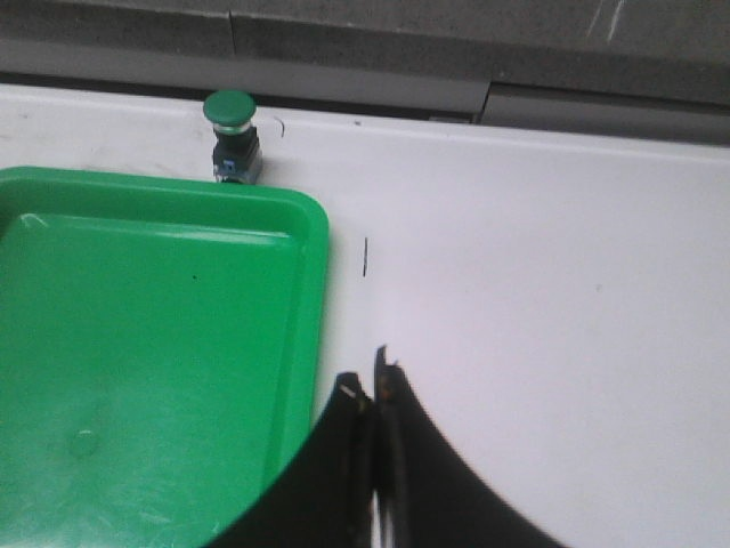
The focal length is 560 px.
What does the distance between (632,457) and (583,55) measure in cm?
30.7

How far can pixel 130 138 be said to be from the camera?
0.487 m

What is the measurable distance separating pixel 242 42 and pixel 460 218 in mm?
231

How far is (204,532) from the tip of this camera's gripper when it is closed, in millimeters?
241

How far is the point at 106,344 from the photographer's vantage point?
0.370m

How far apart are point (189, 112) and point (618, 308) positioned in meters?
0.399

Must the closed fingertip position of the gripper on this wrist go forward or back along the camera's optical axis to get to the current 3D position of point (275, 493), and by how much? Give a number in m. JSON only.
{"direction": "back", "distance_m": 0.045}

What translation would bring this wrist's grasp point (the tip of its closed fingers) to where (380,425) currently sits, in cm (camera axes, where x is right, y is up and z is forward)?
(0.0, 0.5, -2.6)

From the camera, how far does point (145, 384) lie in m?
0.356

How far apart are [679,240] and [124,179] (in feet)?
1.451

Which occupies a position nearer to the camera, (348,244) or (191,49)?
(348,244)

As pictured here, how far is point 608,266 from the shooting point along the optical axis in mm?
446

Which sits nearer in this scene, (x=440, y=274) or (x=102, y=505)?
(x=102, y=505)

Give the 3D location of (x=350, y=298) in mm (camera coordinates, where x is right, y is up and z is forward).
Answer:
(-8, -27, 409)

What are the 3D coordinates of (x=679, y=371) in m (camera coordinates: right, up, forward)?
(0.221, -0.077, 0.395)

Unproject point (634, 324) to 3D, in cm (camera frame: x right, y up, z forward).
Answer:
(20.1, -4.7, 41.6)

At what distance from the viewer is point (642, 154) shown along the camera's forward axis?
0.528 m

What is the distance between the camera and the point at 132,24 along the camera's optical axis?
0.456 m

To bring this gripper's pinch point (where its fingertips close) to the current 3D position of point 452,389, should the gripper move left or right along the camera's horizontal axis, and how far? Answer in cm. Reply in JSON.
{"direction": "right", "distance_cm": 5.7}

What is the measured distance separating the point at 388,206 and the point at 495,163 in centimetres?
11.4

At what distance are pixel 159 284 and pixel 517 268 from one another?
0.878ft

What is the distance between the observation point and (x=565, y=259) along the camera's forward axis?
0.447 m

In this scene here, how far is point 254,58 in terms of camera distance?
0.477 m

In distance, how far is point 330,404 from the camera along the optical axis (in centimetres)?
9.6

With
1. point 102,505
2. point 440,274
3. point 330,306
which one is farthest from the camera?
point 440,274

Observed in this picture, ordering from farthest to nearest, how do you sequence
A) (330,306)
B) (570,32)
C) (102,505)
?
(570,32) > (330,306) > (102,505)

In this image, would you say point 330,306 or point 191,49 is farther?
point 191,49
